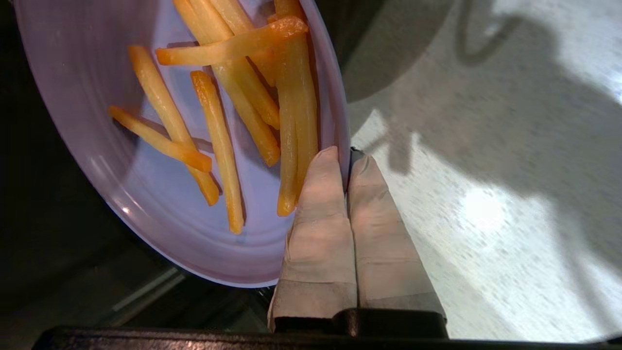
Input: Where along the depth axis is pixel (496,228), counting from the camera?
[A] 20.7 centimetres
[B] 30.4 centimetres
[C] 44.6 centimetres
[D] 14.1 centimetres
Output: A
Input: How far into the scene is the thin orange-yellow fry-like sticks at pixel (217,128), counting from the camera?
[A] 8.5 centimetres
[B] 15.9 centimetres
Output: B
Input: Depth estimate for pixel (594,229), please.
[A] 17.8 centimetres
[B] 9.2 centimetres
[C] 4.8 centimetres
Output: A
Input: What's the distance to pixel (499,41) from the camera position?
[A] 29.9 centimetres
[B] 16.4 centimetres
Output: B
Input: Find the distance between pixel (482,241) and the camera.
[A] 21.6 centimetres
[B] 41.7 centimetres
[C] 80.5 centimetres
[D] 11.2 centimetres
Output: A
